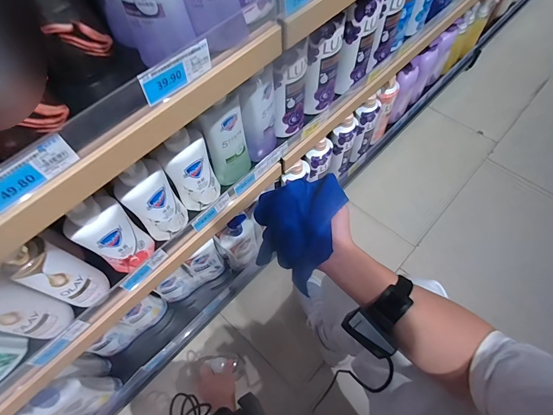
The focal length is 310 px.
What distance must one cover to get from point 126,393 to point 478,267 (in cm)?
184.4

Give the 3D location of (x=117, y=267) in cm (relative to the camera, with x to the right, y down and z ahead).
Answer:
(-30.3, 11.3, 56.4)

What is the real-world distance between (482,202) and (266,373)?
130.9 cm

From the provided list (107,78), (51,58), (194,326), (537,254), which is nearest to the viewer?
(51,58)

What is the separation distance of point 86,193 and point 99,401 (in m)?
0.604

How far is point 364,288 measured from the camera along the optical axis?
42.6 centimetres

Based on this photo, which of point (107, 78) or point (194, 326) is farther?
point (194, 326)

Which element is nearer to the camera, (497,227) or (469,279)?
(497,227)

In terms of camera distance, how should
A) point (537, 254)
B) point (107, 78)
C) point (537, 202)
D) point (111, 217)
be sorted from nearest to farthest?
1. point (107, 78)
2. point (111, 217)
3. point (537, 202)
4. point (537, 254)

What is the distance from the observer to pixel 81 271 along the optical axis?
0.489 meters

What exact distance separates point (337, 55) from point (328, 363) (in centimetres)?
82.6

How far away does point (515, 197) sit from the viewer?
138.7 centimetres

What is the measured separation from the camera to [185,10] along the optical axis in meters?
0.369

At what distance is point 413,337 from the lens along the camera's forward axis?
0.396 m

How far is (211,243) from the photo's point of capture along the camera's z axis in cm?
81.5

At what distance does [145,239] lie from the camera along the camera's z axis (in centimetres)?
58.1

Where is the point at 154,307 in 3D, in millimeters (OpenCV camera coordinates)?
(-348, 283, 839)

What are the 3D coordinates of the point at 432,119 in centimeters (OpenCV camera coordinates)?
(76.6, -42.7, 158.4)

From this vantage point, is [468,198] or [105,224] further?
[468,198]

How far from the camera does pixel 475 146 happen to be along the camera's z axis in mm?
1478

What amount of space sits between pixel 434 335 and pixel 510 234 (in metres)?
1.482

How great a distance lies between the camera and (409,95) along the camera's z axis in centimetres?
122.0

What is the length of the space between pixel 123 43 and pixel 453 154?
1.606 meters
